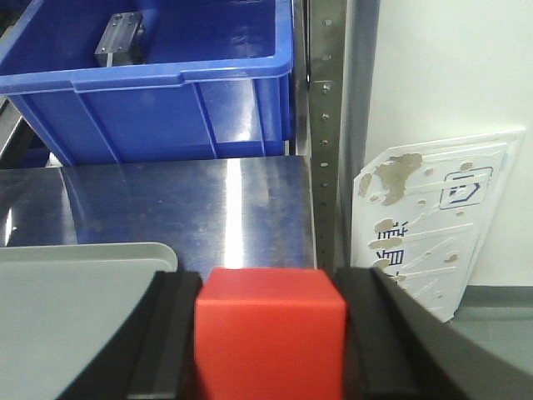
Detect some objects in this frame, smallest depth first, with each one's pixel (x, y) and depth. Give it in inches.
1. gray tray: [60, 305], 16.0 in
2. blue plastic bin: [213, 82], 18.4 in
3. gray metal part: [246, 212], 18.7 in
4. gray metal part: [326, 19], 22.1 in
5. gray metal part: [299, 74], 25.7 in
6. gray metal part: [118, 45], 27.3 in
7. white panel: [444, 68], 27.4 in
8. gray metal part: [362, 21], 27.5 in
9. white panel: [422, 213], 34.9 in

